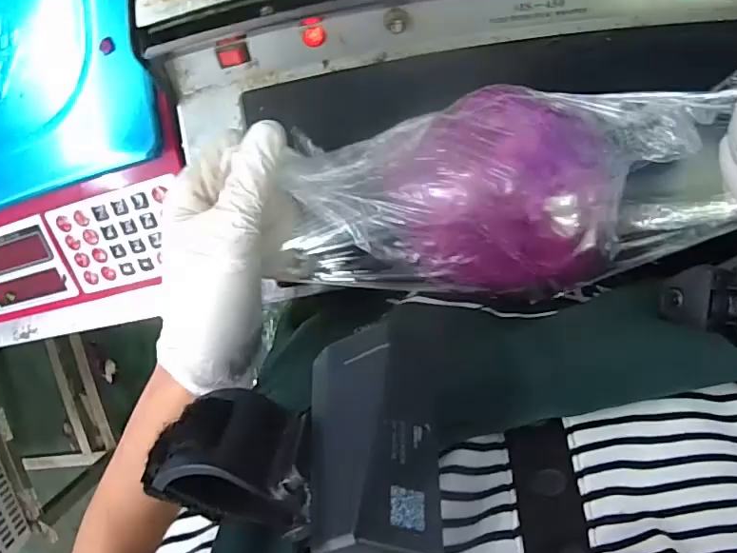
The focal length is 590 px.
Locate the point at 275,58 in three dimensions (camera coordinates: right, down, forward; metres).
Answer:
(-0.062, -0.136, 0.349)

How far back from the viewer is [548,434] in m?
0.188

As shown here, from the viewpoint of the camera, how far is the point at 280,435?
173mm

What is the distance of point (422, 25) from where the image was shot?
0.335 meters

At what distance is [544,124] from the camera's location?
0.809 feet

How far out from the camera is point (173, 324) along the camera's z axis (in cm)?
25.8

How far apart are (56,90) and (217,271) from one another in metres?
0.236

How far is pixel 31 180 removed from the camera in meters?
0.380

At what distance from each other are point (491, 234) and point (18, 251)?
15.08 inches

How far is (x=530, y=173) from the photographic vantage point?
24.0 centimetres

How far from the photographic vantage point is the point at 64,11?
0.347 meters

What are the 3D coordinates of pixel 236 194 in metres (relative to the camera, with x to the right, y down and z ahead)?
(-0.057, -0.034, 0.246)

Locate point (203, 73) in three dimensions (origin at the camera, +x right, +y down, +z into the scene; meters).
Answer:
(-0.109, -0.128, 0.351)

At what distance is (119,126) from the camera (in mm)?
364
